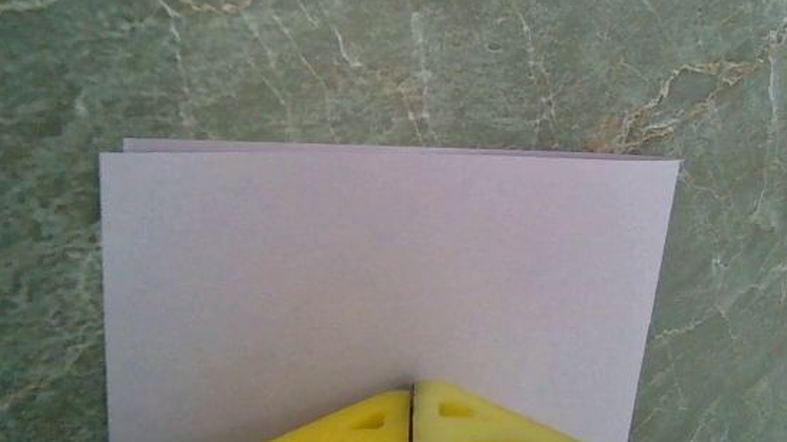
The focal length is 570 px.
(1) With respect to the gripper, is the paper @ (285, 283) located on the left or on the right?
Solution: left
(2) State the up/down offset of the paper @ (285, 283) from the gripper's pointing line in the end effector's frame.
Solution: up 2.9cm
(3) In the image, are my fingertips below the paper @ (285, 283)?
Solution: yes
